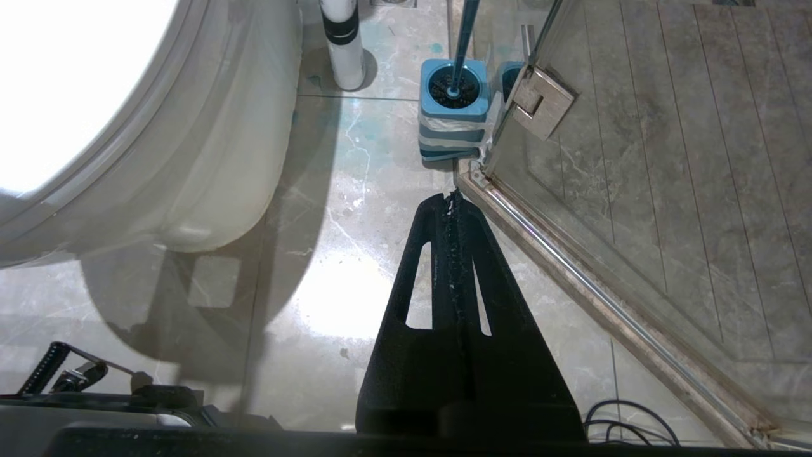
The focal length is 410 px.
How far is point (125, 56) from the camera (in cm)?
23.6
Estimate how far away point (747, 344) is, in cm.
49.0
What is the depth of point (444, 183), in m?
0.721
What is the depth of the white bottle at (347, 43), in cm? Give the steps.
True span ≈ 5.4 cm
Edges: (328, 46), (361, 41)
Apparent span = √((361 − 328)² + (46 − 41)²) = 33 px
Depth = focal length × true span / apparent span = 410 × 5.4 / 33 = 67.1 cm
